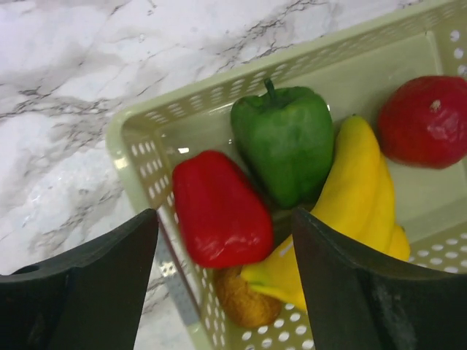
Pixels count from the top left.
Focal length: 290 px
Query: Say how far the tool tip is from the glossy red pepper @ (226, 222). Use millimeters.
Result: The glossy red pepper @ (226, 222) is 51 millimeters away.
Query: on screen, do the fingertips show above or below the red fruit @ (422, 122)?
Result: The fingertips appear below the red fruit @ (422, 122) in the image.
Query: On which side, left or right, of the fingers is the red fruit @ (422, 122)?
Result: My answer: right.
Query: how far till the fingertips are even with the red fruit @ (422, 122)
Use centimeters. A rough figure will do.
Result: It's 8 centimeters.
